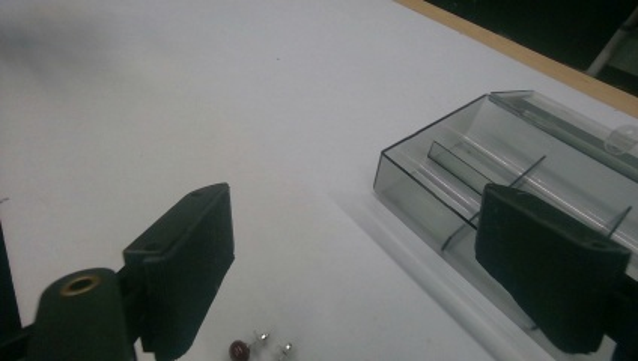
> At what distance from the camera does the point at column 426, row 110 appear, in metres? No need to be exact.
around 0.31 metres
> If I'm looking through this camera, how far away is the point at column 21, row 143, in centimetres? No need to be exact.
around 24 centimetres
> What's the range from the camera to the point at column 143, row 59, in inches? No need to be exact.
around 13 inches
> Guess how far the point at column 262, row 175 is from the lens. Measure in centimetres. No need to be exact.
around 24 centimetres
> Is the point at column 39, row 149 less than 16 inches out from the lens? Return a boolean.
true
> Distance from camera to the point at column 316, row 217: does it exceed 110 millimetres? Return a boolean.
true
